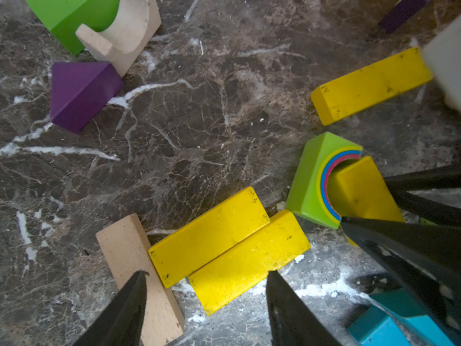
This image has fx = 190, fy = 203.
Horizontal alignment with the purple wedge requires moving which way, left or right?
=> Left, judging by the image.
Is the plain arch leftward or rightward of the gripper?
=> The answer is left.
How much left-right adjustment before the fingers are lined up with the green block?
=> That's 10.1 cm to the left.
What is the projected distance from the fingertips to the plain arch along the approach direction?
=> Still 13.0 cm.
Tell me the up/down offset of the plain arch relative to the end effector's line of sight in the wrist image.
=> Shift 11.2 cm up to line up.
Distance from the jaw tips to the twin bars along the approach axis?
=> 4.5 cm in the pointing direction.
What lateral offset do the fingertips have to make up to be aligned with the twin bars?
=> Probably 0.3 cm to the right.
